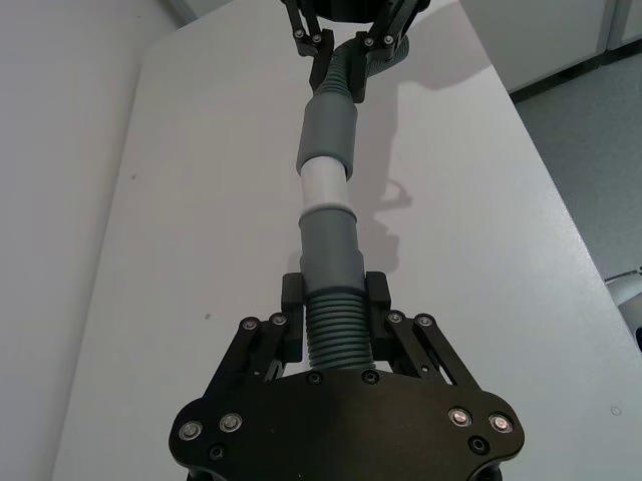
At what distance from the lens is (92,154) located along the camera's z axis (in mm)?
512

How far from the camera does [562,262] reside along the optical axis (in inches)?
9.87

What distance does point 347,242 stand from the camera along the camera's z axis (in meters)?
0.165

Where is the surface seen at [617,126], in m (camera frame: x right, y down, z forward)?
(0.650, -0.252, 0.855)

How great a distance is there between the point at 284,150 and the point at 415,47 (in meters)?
0.172

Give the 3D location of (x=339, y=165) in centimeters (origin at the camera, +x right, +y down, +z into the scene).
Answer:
(0.9, -3.4, 17.6)

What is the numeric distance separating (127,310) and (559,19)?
38.92 inches

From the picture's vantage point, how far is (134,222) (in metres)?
0.437

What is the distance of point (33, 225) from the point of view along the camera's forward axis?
1.309ft

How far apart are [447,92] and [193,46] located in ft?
1.444

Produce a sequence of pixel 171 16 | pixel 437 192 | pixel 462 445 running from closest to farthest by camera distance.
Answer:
1. pixel 462 445
2. pixel 437 192
3. pixel 171 16

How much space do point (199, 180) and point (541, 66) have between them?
0.873m

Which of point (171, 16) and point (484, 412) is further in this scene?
point (171, 16)

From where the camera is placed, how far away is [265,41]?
0.539 m

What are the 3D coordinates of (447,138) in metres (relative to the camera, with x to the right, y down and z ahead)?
(0.107, -0.086, 0.330)

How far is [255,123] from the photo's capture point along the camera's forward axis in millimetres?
457

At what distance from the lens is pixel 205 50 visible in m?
0.591

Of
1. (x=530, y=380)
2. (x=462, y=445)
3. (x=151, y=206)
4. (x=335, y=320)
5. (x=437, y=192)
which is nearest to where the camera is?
(x=462, y=445)

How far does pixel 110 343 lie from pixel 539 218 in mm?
366

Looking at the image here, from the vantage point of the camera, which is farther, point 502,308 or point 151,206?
point 151,206

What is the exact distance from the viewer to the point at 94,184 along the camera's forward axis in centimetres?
49.8

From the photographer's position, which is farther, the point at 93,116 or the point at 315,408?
the point at 93,116

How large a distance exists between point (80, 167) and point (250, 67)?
25.0 cm
